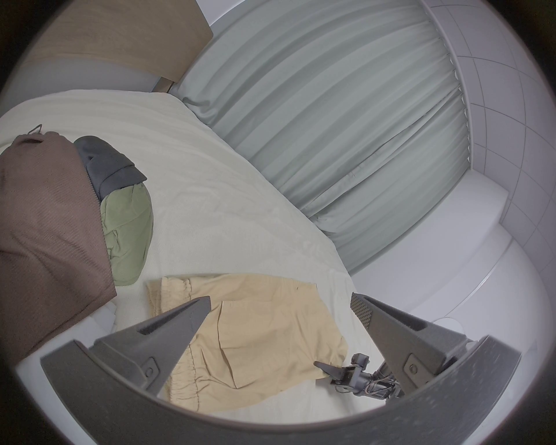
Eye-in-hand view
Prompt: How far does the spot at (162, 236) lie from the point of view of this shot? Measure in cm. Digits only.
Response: 21.5

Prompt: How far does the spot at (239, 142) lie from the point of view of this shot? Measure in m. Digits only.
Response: 0.946

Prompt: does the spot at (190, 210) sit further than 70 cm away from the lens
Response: no

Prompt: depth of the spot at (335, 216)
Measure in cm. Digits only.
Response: 141.9

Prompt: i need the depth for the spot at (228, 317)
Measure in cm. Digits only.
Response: 21.7

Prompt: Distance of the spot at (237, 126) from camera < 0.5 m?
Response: no

